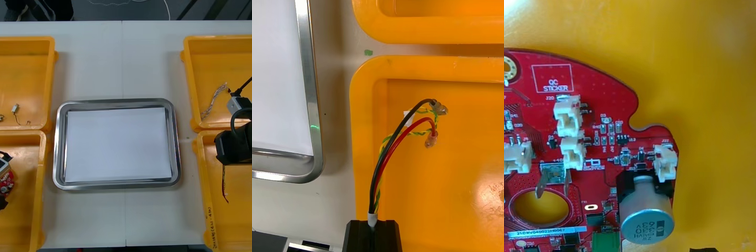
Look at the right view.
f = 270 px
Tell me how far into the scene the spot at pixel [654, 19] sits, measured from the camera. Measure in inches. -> 3.1 inches, roughly.
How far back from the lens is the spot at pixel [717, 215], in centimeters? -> Somewhere near 10.8 centimeters.
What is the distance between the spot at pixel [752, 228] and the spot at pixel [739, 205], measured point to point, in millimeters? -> The distance is about 16 millimeters.
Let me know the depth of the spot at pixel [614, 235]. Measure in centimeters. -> Somewhere near 9.6 centimeters.
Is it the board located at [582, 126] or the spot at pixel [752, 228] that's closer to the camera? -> The board located at [582, 126] sits closer.
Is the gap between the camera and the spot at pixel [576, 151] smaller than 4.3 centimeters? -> no
